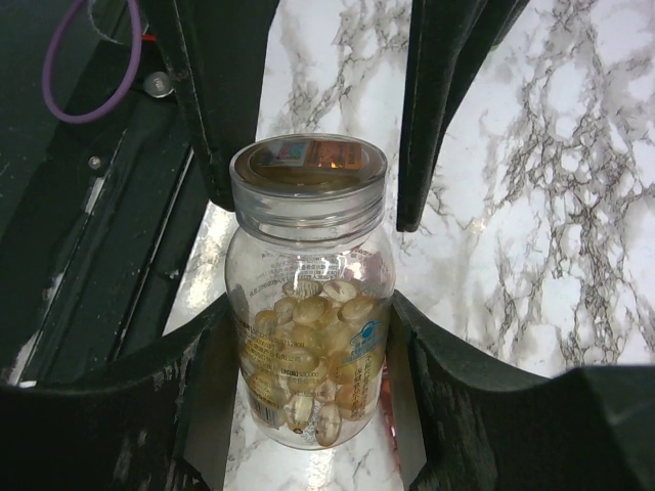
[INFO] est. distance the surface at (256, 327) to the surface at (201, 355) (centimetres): 1.9
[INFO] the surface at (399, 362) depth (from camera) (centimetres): 11.5
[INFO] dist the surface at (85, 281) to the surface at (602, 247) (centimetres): 50.6
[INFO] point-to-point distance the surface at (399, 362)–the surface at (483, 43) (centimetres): 8.9
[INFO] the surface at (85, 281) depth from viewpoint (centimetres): 35.1
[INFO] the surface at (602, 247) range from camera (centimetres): 41.7
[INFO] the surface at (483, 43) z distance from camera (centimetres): 10.4
